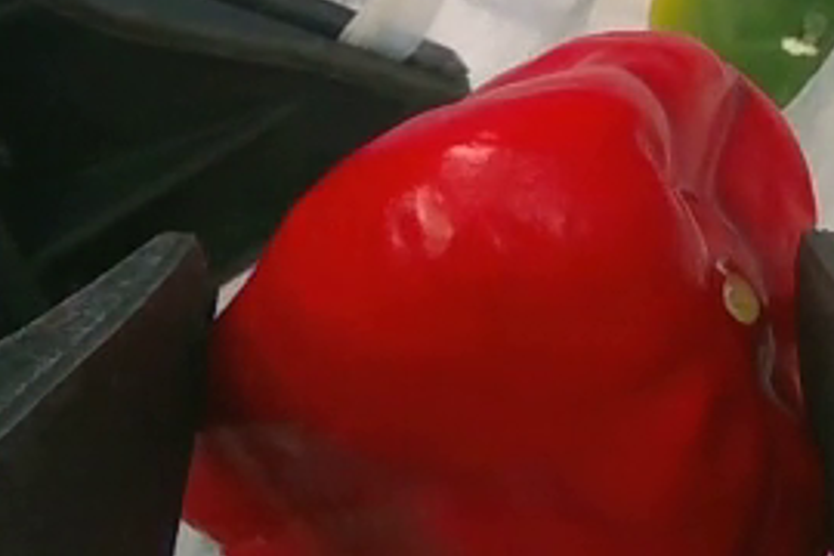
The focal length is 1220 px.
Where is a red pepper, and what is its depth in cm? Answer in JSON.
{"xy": [508, 461], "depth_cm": 12.1}
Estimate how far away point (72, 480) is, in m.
0.10
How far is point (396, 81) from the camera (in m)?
0.20
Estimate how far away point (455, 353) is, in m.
0.12
